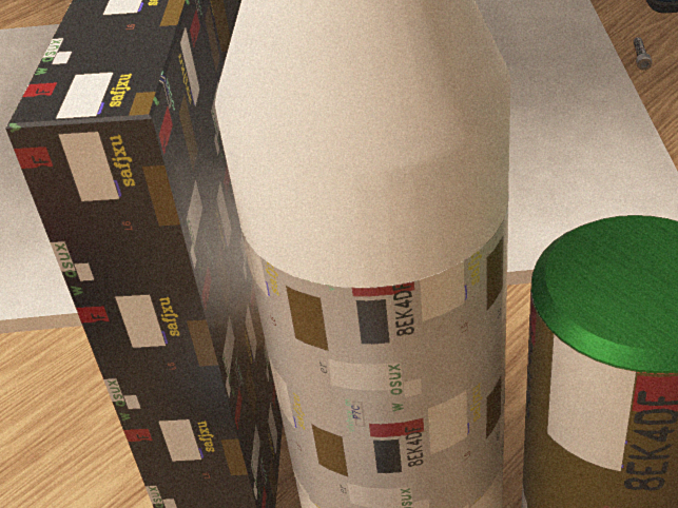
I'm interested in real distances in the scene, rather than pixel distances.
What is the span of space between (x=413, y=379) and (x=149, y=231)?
0.269ft

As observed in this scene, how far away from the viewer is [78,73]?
0.247 m

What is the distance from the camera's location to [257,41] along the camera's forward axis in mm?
219

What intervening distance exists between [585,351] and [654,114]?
332 mm

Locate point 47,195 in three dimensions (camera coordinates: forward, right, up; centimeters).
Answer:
(24.4, -7.3, 1.5)

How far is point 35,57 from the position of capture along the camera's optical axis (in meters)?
0.656

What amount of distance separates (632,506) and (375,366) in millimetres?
99

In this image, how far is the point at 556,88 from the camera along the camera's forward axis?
0.565 metres

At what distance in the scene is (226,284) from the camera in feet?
0.994

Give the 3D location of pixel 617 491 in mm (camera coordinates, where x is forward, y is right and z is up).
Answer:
(288, 85, -73)

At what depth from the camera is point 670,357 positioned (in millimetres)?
251

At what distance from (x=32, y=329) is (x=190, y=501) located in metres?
0.171

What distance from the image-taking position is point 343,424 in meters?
0.279

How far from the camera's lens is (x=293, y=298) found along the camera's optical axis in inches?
9.95
